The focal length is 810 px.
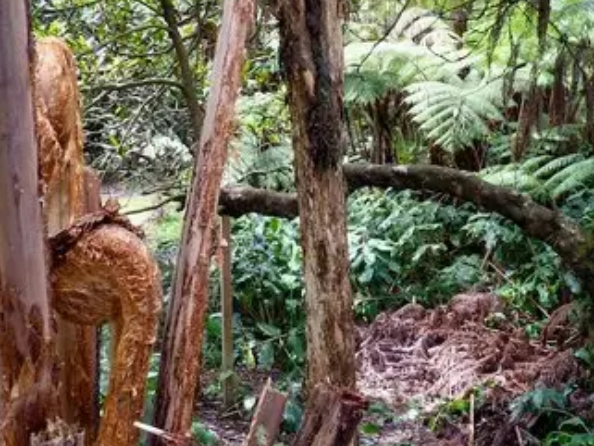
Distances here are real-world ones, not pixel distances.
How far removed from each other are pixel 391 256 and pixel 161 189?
2.47 m

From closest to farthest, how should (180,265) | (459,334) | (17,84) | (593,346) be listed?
(17,84) → (180,265) → (593,346) → (459,334)

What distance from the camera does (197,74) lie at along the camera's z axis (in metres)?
3.23

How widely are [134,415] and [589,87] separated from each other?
11.4 ft

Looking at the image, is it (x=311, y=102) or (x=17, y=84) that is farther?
(x=311, y=102)

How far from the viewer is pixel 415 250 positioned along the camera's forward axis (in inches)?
209

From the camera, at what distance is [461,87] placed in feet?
17.0

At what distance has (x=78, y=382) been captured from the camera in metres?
0.76

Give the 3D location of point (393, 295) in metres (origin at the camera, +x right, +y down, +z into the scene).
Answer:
(0.61, 0.45, 5.12)

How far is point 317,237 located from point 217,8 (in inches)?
68.0

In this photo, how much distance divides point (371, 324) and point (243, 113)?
4.79ft

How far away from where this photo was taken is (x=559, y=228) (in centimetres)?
235

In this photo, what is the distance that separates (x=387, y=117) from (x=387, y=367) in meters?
2.39

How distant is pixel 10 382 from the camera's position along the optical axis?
0.70 meters

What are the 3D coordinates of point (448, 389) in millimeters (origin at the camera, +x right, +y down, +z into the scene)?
(708, 771, 3804)

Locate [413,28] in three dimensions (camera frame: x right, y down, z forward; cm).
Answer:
(85, -142, 579)

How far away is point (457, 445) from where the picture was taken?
3.37 meters

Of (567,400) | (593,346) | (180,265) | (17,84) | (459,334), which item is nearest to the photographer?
(17,84)

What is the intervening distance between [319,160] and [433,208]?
12.5 feet

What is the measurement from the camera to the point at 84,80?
3.51 meters

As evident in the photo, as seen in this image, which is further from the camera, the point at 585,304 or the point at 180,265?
the point at 585,304

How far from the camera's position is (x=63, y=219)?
750 millimetres

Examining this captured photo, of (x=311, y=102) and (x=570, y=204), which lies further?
(x=570, y=204)
